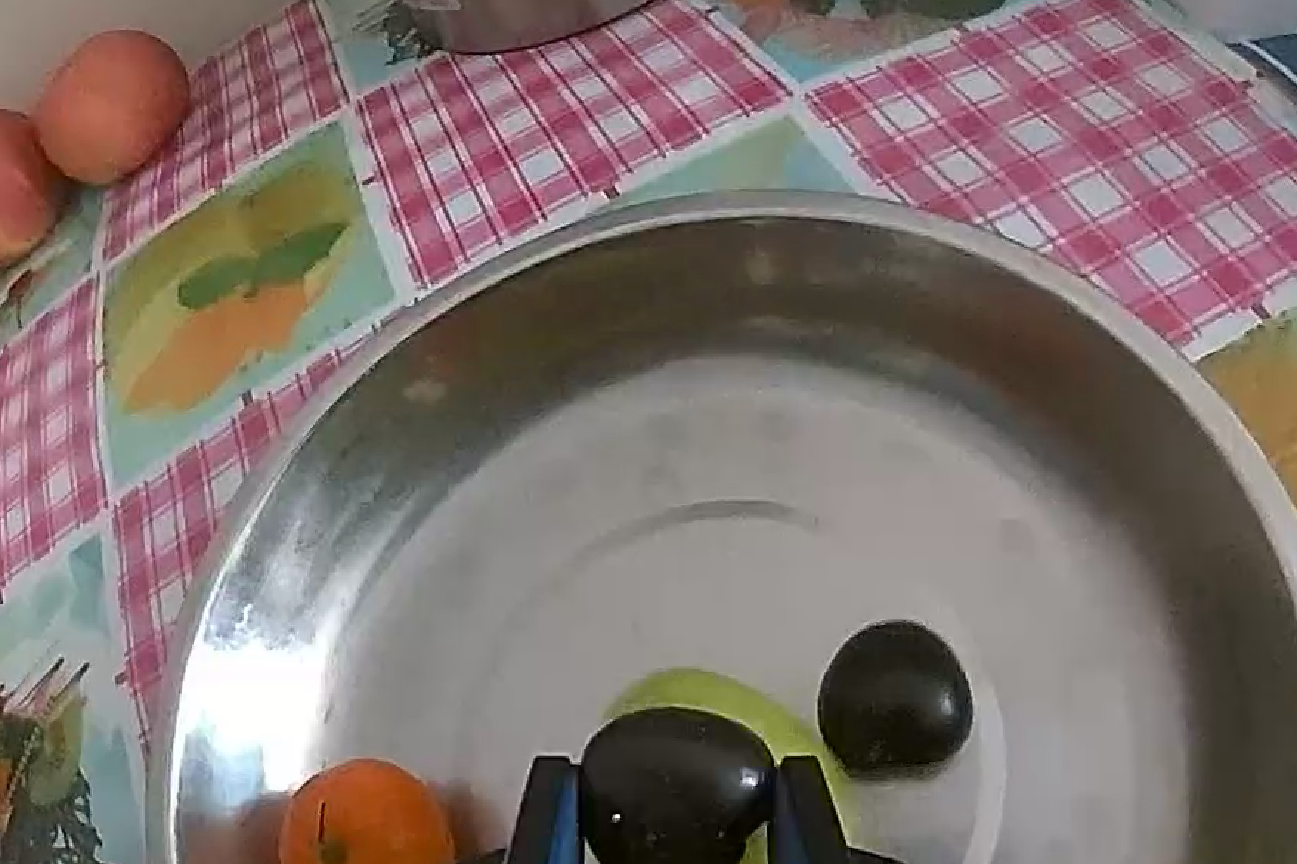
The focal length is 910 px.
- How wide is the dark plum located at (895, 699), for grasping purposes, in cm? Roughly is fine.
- 3 centimetres.
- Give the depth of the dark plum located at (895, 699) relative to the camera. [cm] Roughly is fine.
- 15 centimetres.
